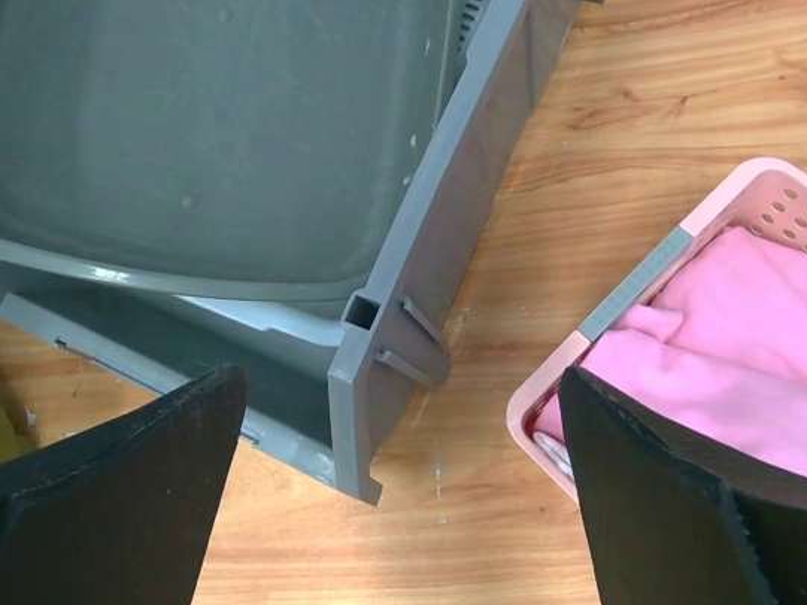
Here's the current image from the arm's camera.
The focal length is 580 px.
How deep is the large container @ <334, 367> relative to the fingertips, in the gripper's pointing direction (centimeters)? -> around 6 centimeters
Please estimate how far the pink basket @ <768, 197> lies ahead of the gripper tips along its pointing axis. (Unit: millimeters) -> around 180 millimeters
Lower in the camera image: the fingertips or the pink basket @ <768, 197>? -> the fingertips
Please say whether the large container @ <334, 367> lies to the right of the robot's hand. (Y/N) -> N
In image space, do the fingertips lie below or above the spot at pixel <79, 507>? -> above
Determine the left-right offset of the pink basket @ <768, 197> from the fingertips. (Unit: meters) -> right by 0.20 meters
